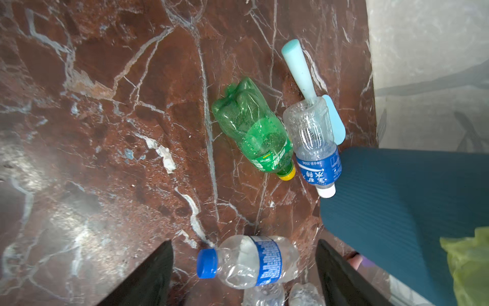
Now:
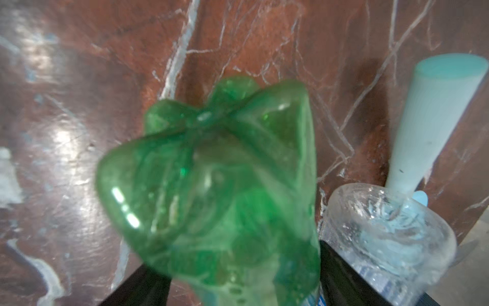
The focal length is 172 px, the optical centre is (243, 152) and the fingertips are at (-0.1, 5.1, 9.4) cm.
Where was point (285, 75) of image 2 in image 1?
[240, 78]
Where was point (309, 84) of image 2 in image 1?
[249, 76]
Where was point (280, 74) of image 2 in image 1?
[238, 78]
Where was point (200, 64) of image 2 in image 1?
[211, 89]
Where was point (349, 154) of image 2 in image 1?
[280, 95]
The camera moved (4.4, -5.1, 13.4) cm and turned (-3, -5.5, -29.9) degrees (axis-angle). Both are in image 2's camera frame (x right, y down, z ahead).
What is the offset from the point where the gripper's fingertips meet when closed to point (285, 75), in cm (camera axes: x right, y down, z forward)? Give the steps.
Same point in image 1: (240, 78)
Lens distortion: small, but non-square pixels can throw off triangulation
Depth: about 9.0 cm
Right of the camera: about 2.2 cm
Down from the camera: about -3.8 cm
Offset = (right, down, depth) - fingertips = (2.2, -3.8, 9.0) - (-0.1, 5.1, 9.4) = (2.3, -8.9, -0.4) cm
Would closing now pinch that exact spot? no
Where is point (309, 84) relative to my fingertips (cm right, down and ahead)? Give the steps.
Same point in image 1: (249, 76)
Lens distortion: small
With the camera's turn undone = (249, 76) rotated by (3, 5.5, 29.9) degrees = (306, 82)
Disparity in x = 306 - 309 = -3 px, too small to triangulate
Depth: about 9.6 cm
Right of the camera: about 3.7 cm
Down from the camera: about -3.6 cm
Offset = (right, down, depth) - fingertips = (3.7, -3.6, 9.6) - (-0.1, 5.1, 9.4) = (3.8, -8.7, 0.2) cm
Would closing now pinch that exact spot? no
